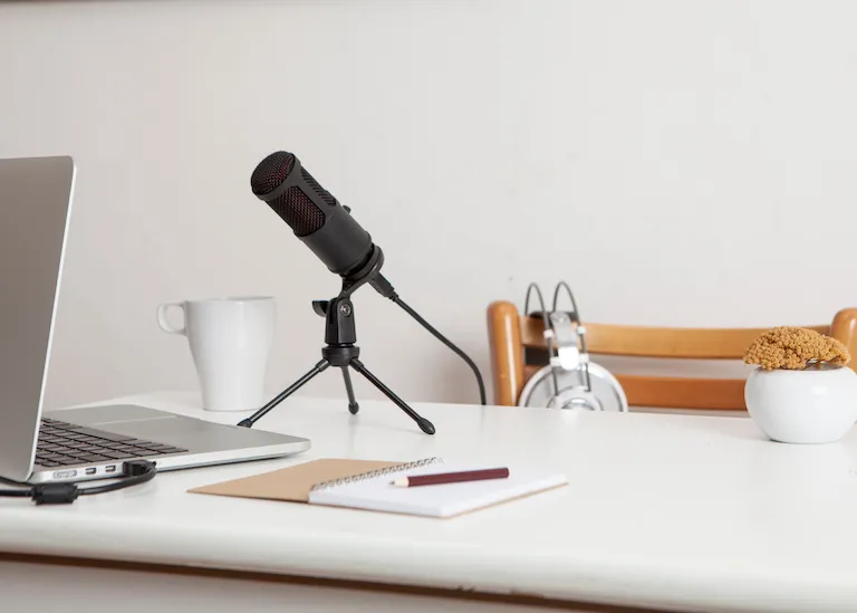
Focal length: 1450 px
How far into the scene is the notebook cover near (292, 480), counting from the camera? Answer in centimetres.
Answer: 98.8 centimeters
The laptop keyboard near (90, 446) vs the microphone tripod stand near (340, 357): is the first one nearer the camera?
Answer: Yes
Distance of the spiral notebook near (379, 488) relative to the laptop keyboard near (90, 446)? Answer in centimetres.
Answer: 25.1 centimeters
